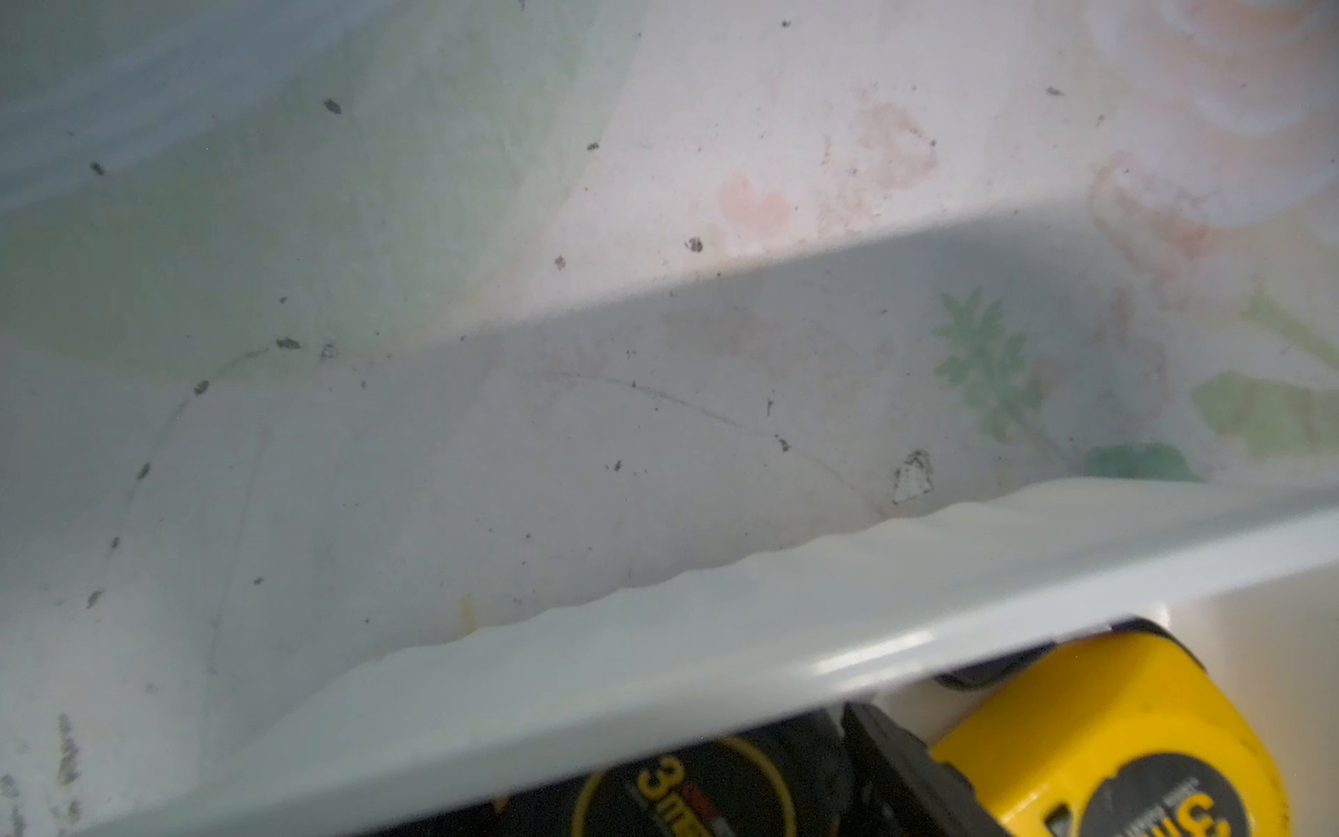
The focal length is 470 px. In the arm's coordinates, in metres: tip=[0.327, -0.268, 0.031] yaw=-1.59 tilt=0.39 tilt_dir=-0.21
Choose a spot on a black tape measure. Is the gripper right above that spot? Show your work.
Black tape measure: pixel (687, 793)
Where the gripper would land: (654, 714)
Gap right in the image ≈ 0.005 m
Gap up in the image ≈ -0.002 m
Image right, in the arm's axes = (cos(yaw), sin(yaw)) = (cos(-1.59), sin(-1.59)) = (-0.019, -1.000)
Image up, in the arm's axes = (-sin(yaw), cos(yaw)) = (1.000, -0.019)
Move = gap right * image right + gap up * image up = 0.005 * (-0.019, -1.000) + (-0.002) * (1.000, -0.019) = (-0.002, -0.005) m
Target = tip + move = (0.327, -0.268) + (-0.002, -0.005) = (0.325, -0.273) m
Distance to move = sqrt((-0.002)^2 + (-0.005)^2) = 0.005 m
Lined up (within 0.02 m)? 0.005 < 0.02, so yes
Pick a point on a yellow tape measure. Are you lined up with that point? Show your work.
Yellow tape measure: pixel (1160, 739)
Where the gripper would land: (654, 714)
Gap right in the image ≈ 0.102 m
Gap up in the image ≈ -0.005 m
Image right, in the arm's axes = (cos(yaw), sin(yaw)) = (cos(-1.59), sin(-1.59)) = (-0.019, -1.000)
Image up, in the arm's axes = (-sin(yaw), cos(yaw)) = (1.000, -0.019)
Move = gap right * image right + gap up * image up = 0.102 * (-0.019, -1.000) + (-0.005) * (1.000, -0.019) = (-0.007, -0.102) m
Target = tip + move = (0.327, -0.268) + (-0.007, -0.102) = (0.320, -0.370) m
Distance to move = sqrt((-0.007)^2 + (-0.102)^2) = 0.102 m
Lined up (within 0.02 m)? 0.102 >= 0.02, so no
